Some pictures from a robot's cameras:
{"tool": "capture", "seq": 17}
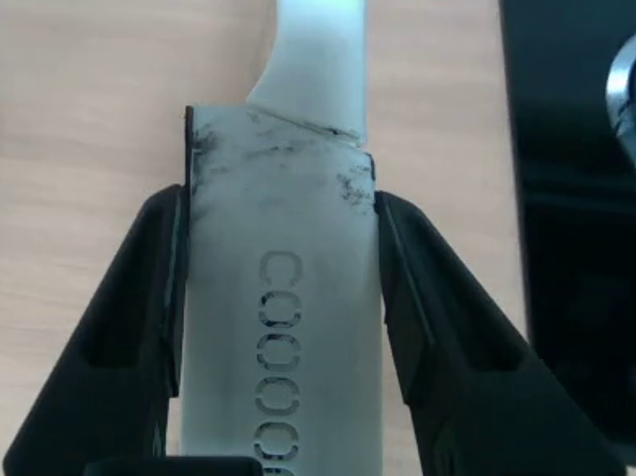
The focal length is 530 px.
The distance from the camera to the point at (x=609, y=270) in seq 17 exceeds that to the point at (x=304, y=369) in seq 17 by 27.8 centimetres.
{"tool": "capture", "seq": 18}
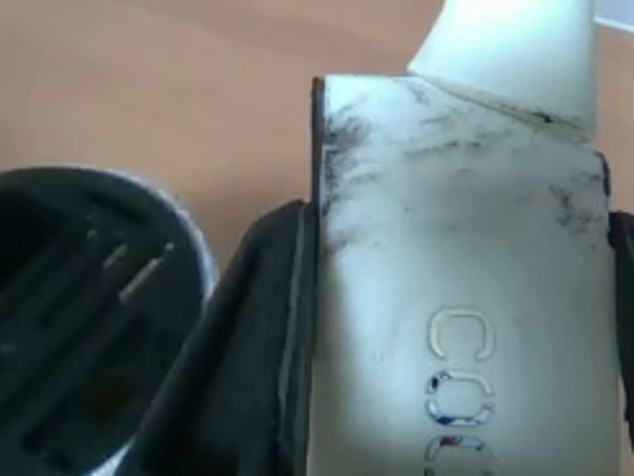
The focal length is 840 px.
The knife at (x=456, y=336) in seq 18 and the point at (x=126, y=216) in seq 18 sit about 23.1 centimetres from each other.
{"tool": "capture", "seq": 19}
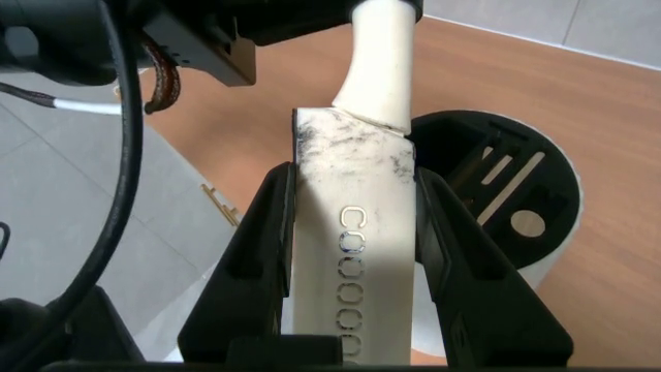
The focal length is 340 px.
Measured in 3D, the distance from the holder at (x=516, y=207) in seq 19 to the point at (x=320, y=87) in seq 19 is 54.4 centimetres.
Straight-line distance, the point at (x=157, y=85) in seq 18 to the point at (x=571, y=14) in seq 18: 60.1 centimetres.
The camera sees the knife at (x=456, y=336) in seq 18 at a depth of 11.2 centimetres.
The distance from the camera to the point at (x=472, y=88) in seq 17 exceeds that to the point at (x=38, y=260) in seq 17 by 10.4 centimetres.
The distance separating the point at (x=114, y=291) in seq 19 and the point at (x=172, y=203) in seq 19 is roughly 36.1 centimetres.
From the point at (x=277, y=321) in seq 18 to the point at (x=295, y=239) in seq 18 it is 1.7 centimetres.
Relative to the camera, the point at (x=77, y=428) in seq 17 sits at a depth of 6.9 centimetres.
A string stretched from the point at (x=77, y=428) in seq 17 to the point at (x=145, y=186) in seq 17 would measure 33.8 centimetres.
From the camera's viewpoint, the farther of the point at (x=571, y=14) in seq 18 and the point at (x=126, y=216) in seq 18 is the point at (x=126, y=216) in seq 18.
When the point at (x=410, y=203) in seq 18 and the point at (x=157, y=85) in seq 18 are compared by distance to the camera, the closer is the point at (x=410, y=203) in seq 18.
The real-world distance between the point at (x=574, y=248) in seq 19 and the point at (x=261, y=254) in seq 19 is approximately 43.2 centimetres.
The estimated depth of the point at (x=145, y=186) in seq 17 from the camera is 38.6 centimetres.
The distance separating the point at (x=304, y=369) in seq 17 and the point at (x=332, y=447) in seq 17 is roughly 1.6 centimetres.
